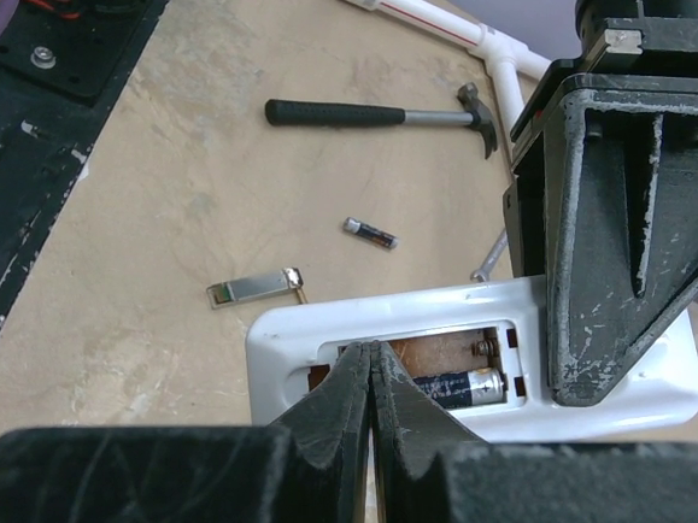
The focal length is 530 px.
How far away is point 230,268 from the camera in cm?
33.2

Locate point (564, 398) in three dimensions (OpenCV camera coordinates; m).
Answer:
(0.057, 0.036, 0.134)

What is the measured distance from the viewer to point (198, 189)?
0.346m

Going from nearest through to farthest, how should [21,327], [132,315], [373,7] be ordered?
1. [21,327]
2. [132,315]
3. [373,7]

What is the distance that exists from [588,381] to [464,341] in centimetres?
3.4

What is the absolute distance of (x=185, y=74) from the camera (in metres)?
0.385

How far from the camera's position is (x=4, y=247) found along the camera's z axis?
0.916 feet

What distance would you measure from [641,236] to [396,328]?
2.78 inches

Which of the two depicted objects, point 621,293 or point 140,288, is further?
point 140,288

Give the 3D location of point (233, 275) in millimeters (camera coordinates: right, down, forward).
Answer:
(-72, 9, 330)

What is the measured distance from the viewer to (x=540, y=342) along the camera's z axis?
14.3 cm

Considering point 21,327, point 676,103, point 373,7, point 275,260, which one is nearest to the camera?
point 676,103

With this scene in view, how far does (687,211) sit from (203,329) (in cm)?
25.0

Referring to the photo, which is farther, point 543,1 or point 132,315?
point 543,1

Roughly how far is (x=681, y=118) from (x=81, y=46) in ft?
1.170

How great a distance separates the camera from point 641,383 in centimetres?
14.0

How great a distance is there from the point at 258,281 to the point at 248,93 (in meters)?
0.163

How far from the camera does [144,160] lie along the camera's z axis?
0.338 metres

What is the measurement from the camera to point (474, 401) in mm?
142

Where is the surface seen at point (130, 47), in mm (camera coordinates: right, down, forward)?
(-153, -150, 373)

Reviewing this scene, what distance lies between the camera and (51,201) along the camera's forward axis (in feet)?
0.989

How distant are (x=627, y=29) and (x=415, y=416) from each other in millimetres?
110

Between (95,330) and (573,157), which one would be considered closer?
(573,157)
